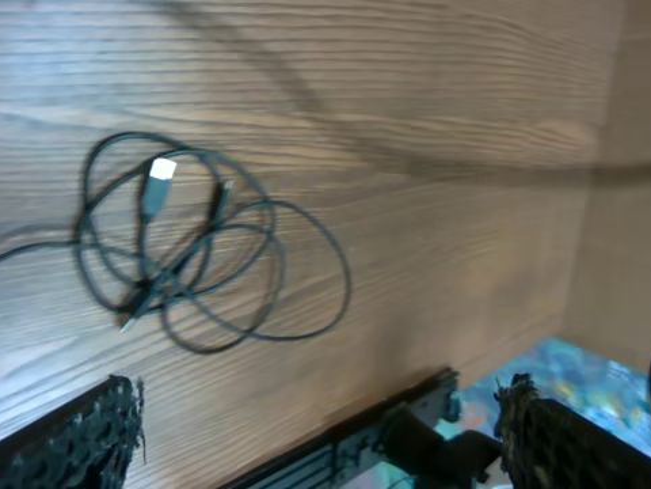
What is the direct line distance between the spot at 231,368 and the spot at 126,215 (centimeters)?
Answer: 17.9cm
What is the direct line distance between the spot at 266,328 and the spot at 441,56 (centimeters)?
Answer: 35.6cm
What is the direct line distance between the spot at 153,375 and the spot at 491,302 (centimeters)?
Answer: 53.4cm
